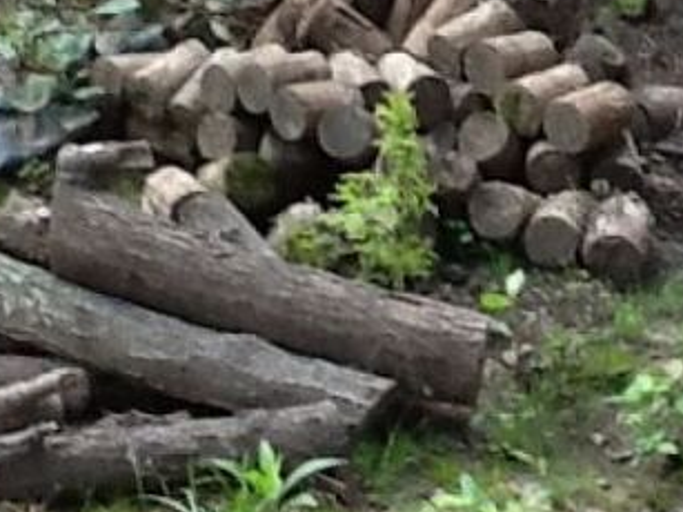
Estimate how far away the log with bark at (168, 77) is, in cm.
390.0
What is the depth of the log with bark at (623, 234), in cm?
363.1
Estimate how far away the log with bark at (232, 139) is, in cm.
375.8
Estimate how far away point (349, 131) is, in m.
3.684
